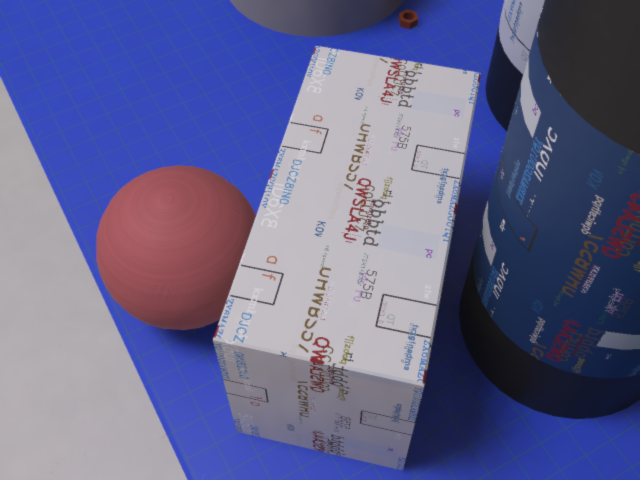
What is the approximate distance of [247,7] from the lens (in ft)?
1.461

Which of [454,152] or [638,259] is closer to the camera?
[638,259]

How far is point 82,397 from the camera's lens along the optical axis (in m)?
1.155

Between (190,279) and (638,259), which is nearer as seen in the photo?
(638,259)

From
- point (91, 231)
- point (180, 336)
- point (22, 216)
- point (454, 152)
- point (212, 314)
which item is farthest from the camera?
point (22, 216)

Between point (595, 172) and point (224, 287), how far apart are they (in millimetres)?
149

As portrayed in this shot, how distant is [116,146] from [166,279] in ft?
0.425

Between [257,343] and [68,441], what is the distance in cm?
96.4

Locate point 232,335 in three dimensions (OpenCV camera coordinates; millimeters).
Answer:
(-27, 30, 251)

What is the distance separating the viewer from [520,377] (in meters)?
0.309

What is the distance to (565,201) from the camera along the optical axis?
0.226 meters

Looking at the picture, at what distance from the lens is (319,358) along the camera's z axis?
24.6 cm

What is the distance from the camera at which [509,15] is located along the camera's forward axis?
366 mm

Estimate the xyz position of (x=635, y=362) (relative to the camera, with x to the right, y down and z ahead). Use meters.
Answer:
(0.109, 0.042, 0.277)

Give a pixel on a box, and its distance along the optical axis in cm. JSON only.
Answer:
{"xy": [349, 258], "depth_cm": 26.6}

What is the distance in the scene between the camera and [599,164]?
207 millimetres

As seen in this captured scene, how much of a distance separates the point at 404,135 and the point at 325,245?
0.185 ft

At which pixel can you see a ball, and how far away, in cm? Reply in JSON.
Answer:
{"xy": [174, 245], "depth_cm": 29.4}

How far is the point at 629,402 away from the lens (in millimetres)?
317
